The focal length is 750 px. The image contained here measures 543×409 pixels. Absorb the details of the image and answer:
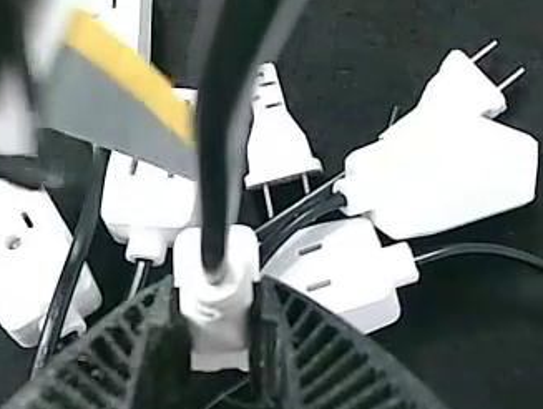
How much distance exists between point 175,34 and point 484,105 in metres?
0.107

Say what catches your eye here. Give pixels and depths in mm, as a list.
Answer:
- held plug [220,283]: 124 mm
- broad adapter [444,180]: 202 mm
- small plug [472,80]: 229 mm
- grounded socket [20,248]: 211 mm
- flat plug [278,133]: 224 mm

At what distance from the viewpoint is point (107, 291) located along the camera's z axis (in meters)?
0.222

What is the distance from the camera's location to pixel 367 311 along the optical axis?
18.9cm

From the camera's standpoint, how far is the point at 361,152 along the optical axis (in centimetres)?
20.7

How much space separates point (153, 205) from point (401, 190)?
0.070m

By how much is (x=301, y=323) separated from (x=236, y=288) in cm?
1.3

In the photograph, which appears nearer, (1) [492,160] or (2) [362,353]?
(2) [362,353]

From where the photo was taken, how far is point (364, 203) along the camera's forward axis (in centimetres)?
20.0

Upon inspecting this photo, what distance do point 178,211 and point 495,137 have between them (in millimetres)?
92

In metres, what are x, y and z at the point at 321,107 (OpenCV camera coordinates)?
(0.016, -0.032, 0.243)

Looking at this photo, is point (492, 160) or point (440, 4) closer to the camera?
point (492, 160)

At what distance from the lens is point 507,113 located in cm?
23.6

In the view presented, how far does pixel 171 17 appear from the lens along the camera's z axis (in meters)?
0.263

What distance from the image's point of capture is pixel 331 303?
0.187 metres

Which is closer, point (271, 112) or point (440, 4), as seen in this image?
point (271, 112)

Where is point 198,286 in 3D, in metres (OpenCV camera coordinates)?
(-0.012, 0.014, 0.125)

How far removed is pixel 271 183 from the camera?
0.223 m
